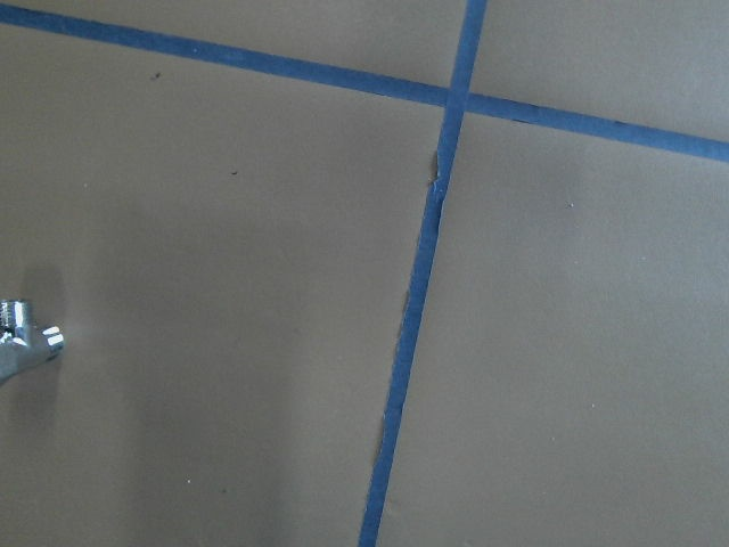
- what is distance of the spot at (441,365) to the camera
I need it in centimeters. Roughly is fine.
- 30 cm
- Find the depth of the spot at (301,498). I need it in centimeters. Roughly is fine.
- 30 cm
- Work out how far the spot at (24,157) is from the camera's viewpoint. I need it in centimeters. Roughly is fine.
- 28 cm
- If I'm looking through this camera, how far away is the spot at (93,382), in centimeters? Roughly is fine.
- 29 cm
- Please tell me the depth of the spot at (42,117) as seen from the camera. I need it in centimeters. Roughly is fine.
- 28 cm
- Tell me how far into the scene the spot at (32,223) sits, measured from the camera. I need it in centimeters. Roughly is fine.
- 29 cm
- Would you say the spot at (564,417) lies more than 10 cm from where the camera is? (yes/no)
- Yes
